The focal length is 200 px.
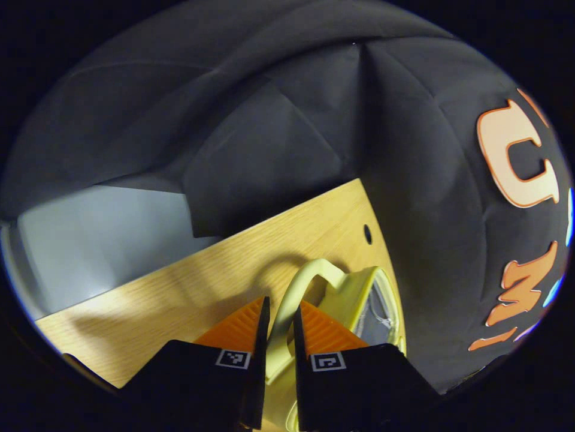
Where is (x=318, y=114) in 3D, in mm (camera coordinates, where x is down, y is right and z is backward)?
(-368, 100, -531)

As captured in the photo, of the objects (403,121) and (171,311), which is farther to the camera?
(403,121)

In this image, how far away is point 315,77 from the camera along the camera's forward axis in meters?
0.458

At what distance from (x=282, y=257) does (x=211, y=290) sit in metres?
0.093

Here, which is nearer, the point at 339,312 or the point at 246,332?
the point at 246,332

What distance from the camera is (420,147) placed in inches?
15.84

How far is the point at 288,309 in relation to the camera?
0.385 feet

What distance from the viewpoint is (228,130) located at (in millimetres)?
591

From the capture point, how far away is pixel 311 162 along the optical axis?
625 mm

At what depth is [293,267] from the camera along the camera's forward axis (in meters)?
0.215

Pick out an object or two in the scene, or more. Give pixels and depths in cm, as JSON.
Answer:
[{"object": "black cloth wall", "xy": [273, 120], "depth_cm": 58.1}]

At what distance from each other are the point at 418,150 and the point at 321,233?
0.407m

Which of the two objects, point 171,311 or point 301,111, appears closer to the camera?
point 171,311

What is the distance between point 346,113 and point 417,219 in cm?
42.0

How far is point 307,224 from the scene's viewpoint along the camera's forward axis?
27.2cm

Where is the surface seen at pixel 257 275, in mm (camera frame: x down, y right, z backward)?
(64, -28, -174)

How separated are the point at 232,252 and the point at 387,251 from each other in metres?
0.584

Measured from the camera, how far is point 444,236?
1.418 ft
